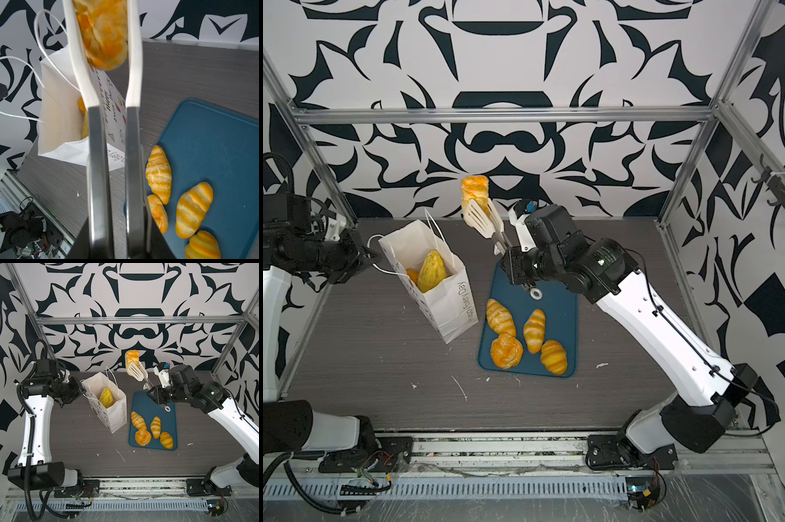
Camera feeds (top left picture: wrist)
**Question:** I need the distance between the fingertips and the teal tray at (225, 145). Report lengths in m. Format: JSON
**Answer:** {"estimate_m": 0.390}

